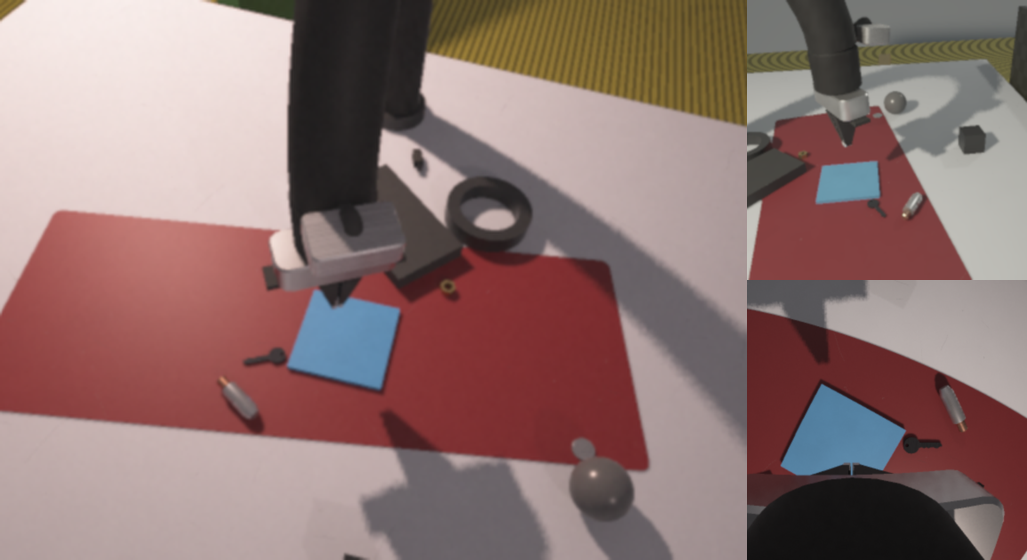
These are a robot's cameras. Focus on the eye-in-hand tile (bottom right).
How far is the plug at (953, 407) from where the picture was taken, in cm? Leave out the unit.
22.9

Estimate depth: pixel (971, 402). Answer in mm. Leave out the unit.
249

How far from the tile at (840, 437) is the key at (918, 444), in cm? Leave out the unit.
8.5

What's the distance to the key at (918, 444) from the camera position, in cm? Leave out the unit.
24.0

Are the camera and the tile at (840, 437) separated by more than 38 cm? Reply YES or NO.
NO

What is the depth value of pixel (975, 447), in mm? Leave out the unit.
256

